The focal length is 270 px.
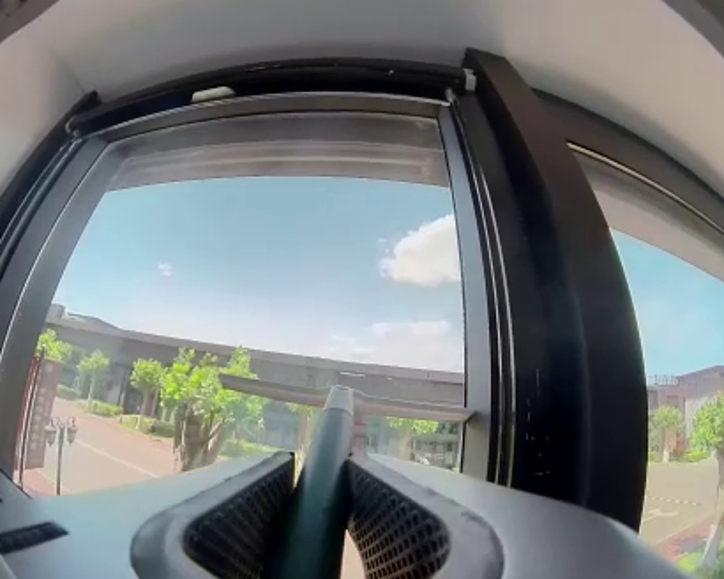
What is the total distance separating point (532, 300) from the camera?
0.715 ft

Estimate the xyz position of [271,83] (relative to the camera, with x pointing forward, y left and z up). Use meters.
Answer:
(0.371, 0.135, 0.342)

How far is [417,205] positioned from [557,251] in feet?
0.650

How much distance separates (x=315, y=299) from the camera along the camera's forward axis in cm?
30.8

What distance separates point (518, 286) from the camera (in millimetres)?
230

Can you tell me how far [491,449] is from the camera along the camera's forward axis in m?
0.190

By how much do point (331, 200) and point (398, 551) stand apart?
381 mm

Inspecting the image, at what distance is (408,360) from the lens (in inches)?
10.98

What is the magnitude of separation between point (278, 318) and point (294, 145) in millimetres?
319

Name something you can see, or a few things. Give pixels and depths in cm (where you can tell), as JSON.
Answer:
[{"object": "handle", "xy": [309, 535], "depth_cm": 6.6}, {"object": "blade", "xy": [320, 484]}]

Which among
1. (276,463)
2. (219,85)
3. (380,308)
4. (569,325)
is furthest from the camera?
(219,85)

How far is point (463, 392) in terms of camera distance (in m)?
0.259

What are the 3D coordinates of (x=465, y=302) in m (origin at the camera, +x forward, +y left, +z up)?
(0.295, -0.116, -0.013)

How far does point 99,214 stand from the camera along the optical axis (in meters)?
0.376

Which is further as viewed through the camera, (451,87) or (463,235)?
(451,87)

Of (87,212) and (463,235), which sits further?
(87,212)

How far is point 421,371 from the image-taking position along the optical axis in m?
0.273

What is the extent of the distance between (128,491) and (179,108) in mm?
575
